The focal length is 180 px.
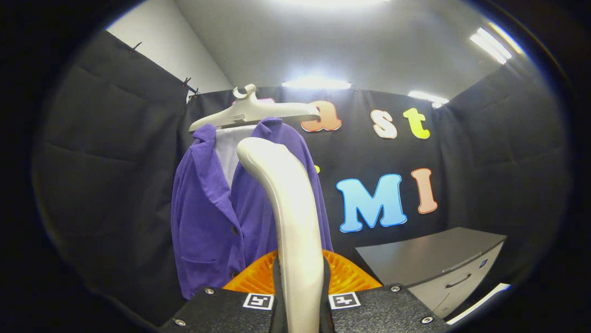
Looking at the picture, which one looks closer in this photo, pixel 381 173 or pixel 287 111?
pixel 287 111

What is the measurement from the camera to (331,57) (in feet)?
6.64

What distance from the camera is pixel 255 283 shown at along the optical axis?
77 millimetres

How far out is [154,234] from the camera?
0.58m

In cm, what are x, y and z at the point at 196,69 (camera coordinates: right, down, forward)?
(-108.4, -122.1, 144.4)

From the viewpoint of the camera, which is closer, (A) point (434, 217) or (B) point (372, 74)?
(A) point (434, 217)

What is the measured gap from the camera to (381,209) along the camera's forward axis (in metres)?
0.78

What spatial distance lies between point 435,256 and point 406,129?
2.902 ft

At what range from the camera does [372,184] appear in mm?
827

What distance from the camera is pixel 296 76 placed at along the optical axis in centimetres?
251.0

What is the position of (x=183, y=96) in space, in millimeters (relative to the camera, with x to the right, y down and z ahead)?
(-817, -591, 1026)

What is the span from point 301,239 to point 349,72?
2.93m

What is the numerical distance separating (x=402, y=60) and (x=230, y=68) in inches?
101.96

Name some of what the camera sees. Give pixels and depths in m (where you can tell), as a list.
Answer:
- grey cabinet (431, 257): 0.333 m
- pale hanger (251, 112)
- garment steamer (287, 208): 0.113 m
- purple jacket (218, 214): 0.334 m

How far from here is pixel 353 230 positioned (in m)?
0.76

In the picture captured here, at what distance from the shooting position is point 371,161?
2.848ft

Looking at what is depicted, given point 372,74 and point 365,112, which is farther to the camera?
point 372,74

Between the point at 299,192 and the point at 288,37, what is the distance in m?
2.47
